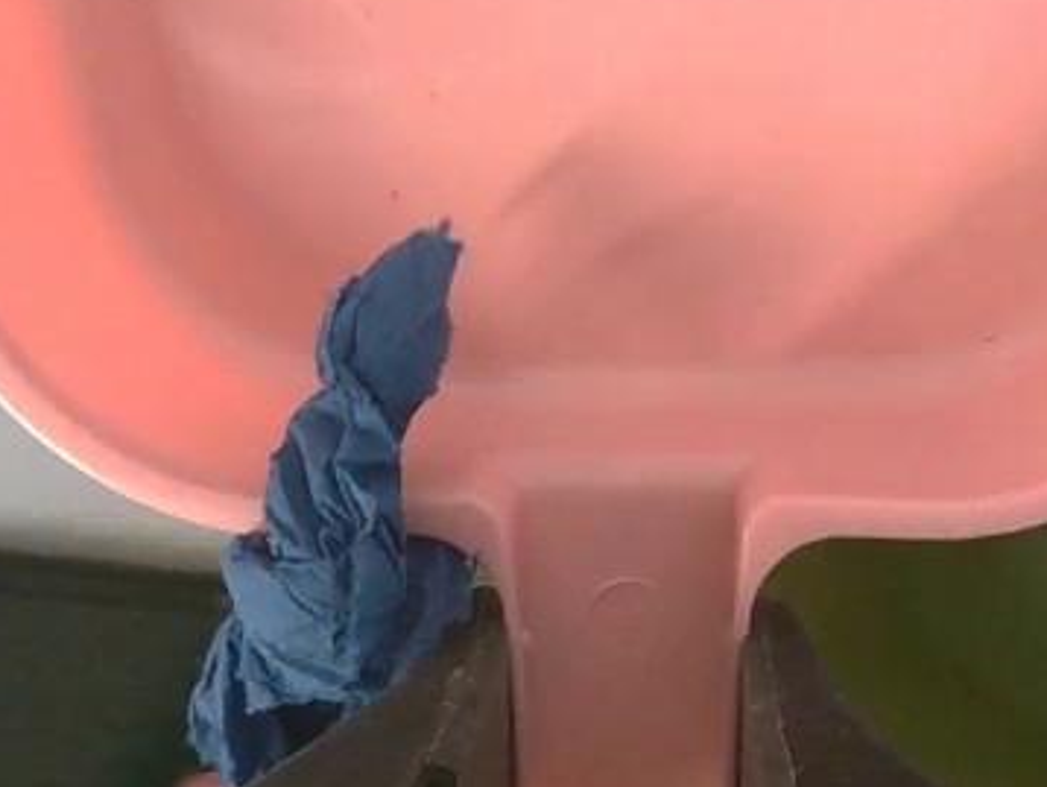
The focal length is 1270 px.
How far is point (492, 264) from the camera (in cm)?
14.8
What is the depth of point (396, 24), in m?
0.141
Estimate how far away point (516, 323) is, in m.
0.149
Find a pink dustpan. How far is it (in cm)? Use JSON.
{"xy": [849, 62], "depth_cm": 14.3}
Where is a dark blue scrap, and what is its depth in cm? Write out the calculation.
Position in the image: (349, 589)
Opposite edges: (270, 478), (469, 562)
Apparent span = sqrt((469 - 270)^2 + (562 - 478)^2) = 216 px
Actual span ≈ 2.1 cm
Distance from the camera = focal length * actual span / apparent span = 1270 * 2.1 / 216 = 12.3 cm
